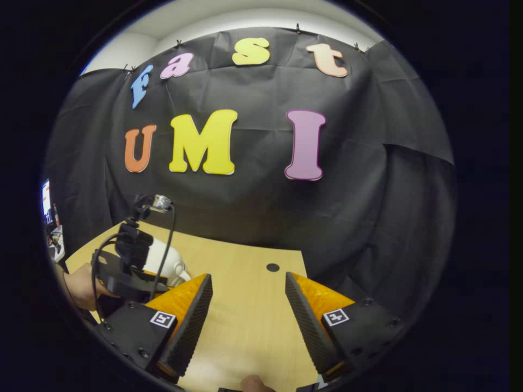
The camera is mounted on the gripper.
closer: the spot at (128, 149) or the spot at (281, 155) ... spot at (281, 155)
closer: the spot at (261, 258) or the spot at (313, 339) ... spot at (313, 339)
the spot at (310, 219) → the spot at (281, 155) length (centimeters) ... 33.3
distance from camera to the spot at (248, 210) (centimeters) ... 79.2
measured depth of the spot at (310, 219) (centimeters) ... 77.1
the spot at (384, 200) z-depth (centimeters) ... 75.9
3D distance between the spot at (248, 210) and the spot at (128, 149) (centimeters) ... 84.9
